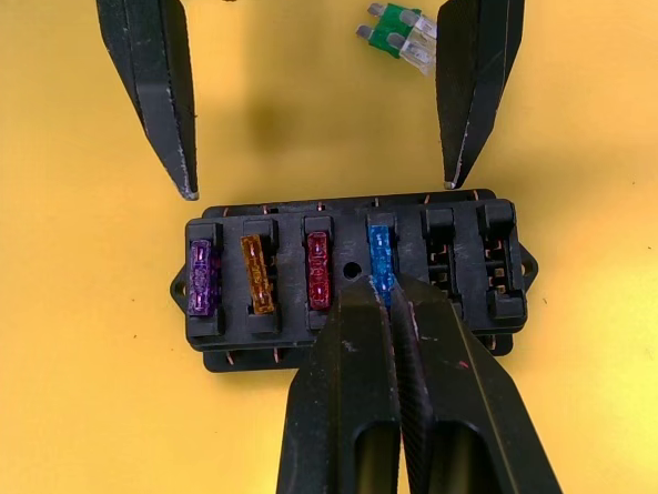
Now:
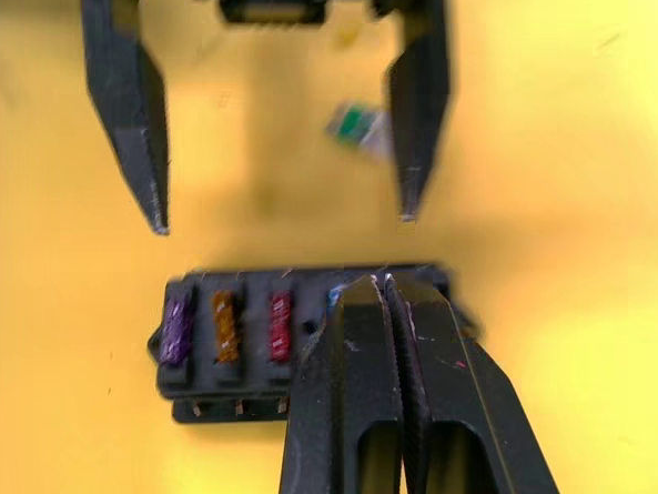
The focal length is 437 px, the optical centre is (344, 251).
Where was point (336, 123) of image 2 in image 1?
[369, 26]
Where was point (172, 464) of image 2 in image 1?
[207, 412]
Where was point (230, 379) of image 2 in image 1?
[266, 330]
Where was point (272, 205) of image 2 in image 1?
[298, 128]
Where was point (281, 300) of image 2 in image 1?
[318, 241]
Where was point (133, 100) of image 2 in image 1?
moved
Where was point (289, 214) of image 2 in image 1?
[318, 138]
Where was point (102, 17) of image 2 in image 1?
out of view
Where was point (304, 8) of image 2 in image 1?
out of view
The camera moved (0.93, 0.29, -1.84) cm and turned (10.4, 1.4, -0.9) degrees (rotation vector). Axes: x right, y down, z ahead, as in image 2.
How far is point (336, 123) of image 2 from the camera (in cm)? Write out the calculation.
Same point in image 1: (369, 26)
Lens distortion: small
Corrected for the turn = (369, 26) rotated by (-10.4, -1.4, 0.9) degrees = (360, 119)
Shift in x = 360 − 336 = 24 px
Pixels from centre = 360 − 344 = 16 px
Depth = (focal length × move right − pixels from centre × move ahead) / shift = (437 × 0.93 − 16 × (-1.84)) / 24 = (406.41 − (-29.44)) / 24 = 435.85 / 24 = 18.2 cm
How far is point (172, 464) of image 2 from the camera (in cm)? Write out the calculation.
Same point in image 1: (207, 412)
Lens distortion: small
Corrected for the turn = (207, 412) rotated by (-10.4, -1.4, 0.9) degrees = (179, 509)
Shift in y = 509 − 464 = 45 px
Pixels from centre = 509 − 251 = 258 px
Depth = (focal length × move down − pixels from centre × move ahead) / shift = (437 × 0.29 − 258 × (-1.84)) / 45 = (126.73 − (-474.72)) / 45 = 601.45 / 45 = 13.4 cm
